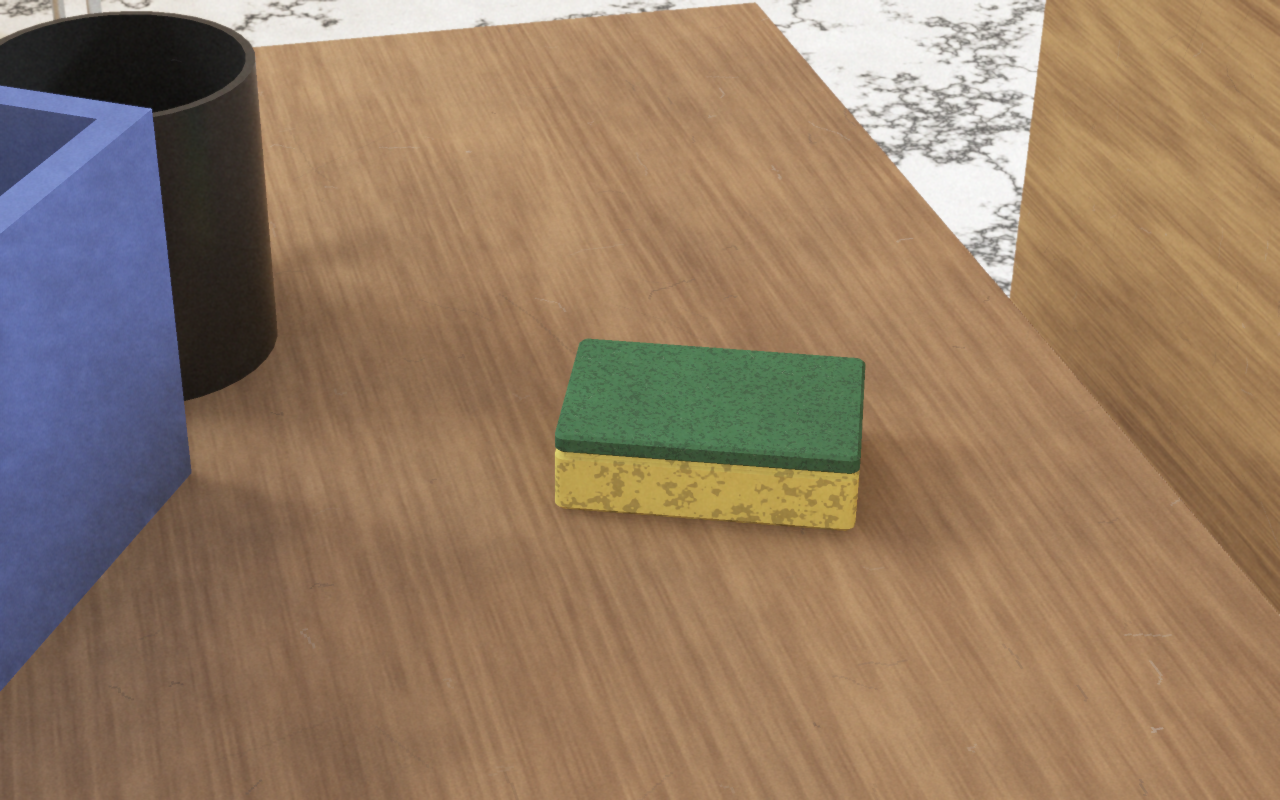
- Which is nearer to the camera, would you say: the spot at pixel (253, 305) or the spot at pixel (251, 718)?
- The spot at pixel (251, 718).
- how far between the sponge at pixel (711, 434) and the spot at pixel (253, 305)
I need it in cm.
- About 16.5 cm.
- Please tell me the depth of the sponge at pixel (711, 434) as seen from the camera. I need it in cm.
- About 63.7 cm.
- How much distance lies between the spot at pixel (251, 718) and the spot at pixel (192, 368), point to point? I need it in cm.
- About 16.2 cm.
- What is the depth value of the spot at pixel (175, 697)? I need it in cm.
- About 57.4 cm.
